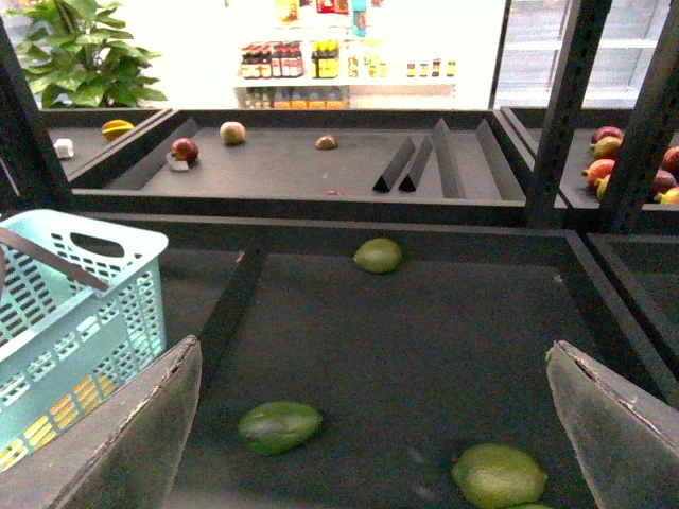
**Question:** Let me check the distance from pixel (357,410) to pixel (578,285). Give it in centimeters. Reply in plain English.
**Answer:** ~45.2 centimeters

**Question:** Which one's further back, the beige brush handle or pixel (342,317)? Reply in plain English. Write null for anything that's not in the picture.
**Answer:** null

**Question:** Can you see the basket? Write 1 for yes and 0 for no.
**Answer:** 1

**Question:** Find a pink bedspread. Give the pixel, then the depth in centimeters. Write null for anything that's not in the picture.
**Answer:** null

